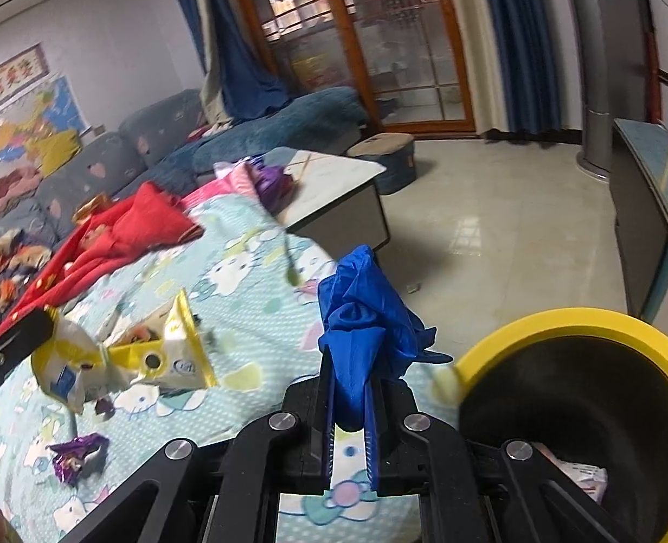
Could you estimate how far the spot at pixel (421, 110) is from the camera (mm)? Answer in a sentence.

The spot at pixel (421, 110) has a depth from the camera of 2230mm.

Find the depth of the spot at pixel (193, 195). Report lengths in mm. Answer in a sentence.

Along the camera's viewing axis, the spot at pixel (193, 195) is 774mm out.

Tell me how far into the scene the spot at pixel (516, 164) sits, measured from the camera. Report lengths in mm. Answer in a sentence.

The spot at pixel (516, 164) appears at a camera distance of 1540mm.

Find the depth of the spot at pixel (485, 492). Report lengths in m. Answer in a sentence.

The spot at pixel (485, 492) lies at roughly 0.061m from the camera.

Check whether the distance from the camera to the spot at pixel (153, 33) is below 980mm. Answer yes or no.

no

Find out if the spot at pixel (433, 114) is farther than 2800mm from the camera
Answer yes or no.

no

